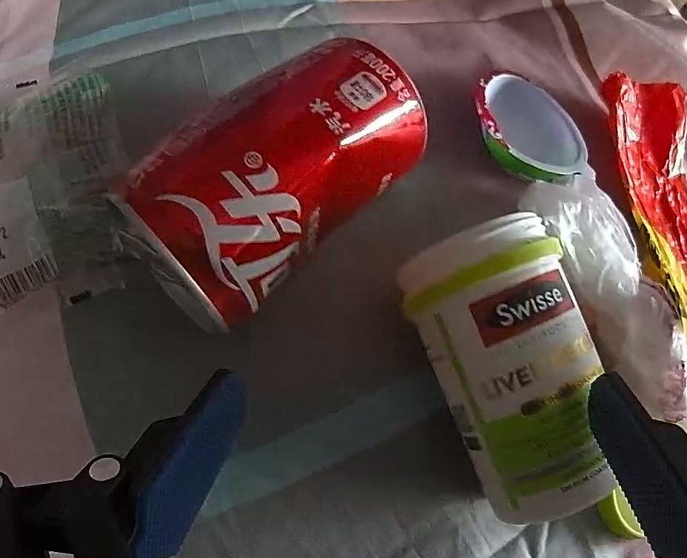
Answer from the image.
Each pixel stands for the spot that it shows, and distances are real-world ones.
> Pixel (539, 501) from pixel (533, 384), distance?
around 0.036 m
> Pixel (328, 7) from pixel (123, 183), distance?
around 0.168 m
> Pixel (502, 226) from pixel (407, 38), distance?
around 0.146 m
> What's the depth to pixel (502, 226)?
around 0.123 m
